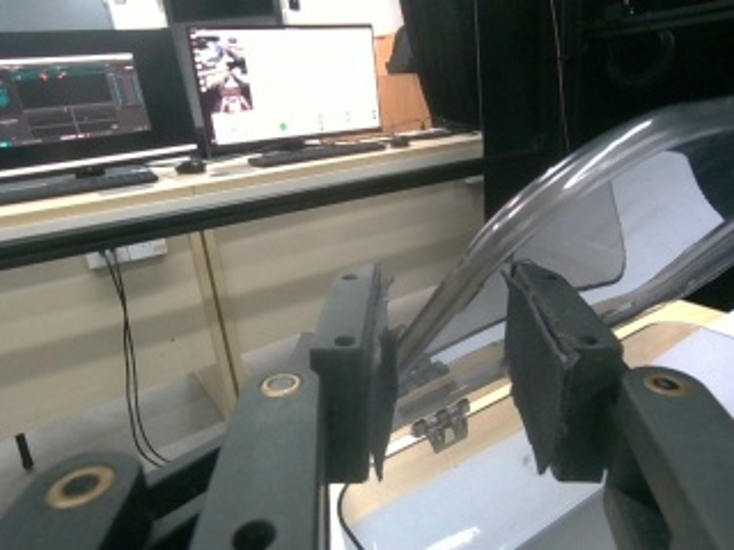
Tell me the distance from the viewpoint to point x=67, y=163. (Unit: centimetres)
141.2 centimetres

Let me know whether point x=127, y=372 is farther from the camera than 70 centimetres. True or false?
true

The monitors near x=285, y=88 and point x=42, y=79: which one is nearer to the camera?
point x=42, y=79

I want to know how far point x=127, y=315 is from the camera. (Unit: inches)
48.6 inches

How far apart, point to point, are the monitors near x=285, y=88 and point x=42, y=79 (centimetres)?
64.4 centimetres

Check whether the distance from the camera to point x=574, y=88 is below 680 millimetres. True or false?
false

